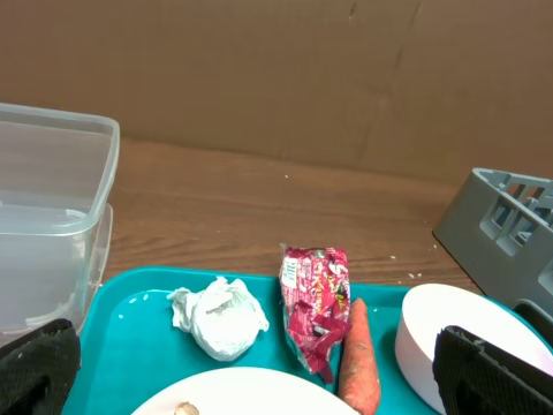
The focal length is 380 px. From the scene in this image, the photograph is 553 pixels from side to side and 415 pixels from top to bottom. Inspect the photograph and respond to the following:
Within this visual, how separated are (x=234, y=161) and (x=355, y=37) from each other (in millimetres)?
263

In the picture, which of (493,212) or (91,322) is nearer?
(91,322)

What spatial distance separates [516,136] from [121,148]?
706 mm

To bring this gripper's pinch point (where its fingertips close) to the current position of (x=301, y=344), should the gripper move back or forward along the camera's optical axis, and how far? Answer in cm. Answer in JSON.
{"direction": "forward", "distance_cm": 17.8}

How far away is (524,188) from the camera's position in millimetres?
525

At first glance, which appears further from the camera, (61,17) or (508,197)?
(61,17)

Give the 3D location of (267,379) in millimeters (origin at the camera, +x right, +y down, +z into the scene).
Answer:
(-6, 116, 251)

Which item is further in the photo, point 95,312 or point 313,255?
point 313,255

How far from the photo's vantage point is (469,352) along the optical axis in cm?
8.3

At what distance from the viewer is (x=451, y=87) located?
643 millimetres

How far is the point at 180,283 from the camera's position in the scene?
32.7 centimetres

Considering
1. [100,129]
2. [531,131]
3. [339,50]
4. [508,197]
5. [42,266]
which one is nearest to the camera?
[42,266]

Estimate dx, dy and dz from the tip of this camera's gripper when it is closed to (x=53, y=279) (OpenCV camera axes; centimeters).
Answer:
(-13.5, 1.1, 13.2)

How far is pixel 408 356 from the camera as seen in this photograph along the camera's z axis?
291mm

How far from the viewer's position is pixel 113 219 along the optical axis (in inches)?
15.62

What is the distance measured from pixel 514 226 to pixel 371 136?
0.962 ft

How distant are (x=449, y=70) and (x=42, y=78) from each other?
63.4cm

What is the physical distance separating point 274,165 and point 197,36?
0.746 ft

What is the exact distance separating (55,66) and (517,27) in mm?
708

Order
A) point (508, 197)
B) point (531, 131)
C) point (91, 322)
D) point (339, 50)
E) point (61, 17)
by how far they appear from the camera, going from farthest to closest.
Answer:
point (531, 131)
point (339, 50)
point (61, 17)
point (508, 197)
point (91, 322)

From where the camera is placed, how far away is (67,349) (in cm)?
8.8

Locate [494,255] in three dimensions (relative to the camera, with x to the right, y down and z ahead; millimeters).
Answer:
(247, 54, 435)

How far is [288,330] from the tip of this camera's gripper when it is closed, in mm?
196

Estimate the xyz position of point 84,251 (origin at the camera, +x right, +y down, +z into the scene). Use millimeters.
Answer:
(-120, 28, 226)

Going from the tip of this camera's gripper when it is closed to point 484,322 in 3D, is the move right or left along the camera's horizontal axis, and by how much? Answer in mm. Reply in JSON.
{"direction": "right", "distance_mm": 191}

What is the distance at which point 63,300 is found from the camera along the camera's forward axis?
24.2cm

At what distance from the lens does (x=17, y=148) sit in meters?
0.338
